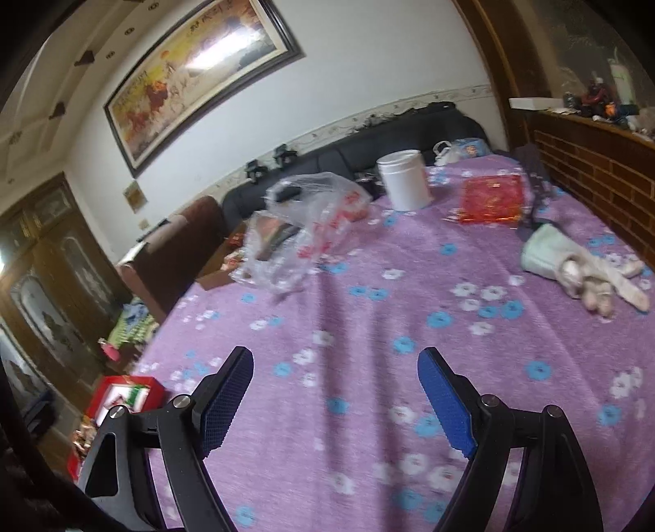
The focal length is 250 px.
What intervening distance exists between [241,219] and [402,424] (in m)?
1.66

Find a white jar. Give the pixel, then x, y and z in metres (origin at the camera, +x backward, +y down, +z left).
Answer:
(403, 180), at (-0.407, -0.178, -0.124)

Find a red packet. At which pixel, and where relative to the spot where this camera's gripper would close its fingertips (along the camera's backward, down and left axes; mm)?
(491, 201), offset (-207, -168, -256)

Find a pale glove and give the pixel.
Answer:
(573, 266)

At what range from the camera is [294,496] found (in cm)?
14.7

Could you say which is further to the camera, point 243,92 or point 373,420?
point 243,92

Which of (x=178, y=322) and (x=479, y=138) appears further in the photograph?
(x=479, y=138)

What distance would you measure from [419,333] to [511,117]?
5.005 ft

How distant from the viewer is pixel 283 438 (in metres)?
0.20

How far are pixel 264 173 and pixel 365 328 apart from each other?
156.7 cm

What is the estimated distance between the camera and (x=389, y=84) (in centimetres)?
119.7

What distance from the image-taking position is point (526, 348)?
0.17 meters

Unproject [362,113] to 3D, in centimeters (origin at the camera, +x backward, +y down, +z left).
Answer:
(-134.3, -107.3, -18.7)

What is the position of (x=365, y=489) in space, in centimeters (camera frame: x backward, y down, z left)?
(-13.7, 15.1, -2.3)

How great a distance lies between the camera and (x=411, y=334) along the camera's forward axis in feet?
0.79

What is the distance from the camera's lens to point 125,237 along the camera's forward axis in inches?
83.09

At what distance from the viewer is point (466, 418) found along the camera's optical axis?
2.48 inches

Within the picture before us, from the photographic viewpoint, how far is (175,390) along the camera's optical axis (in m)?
0.30

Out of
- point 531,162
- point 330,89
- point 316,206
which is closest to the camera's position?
point 531,162
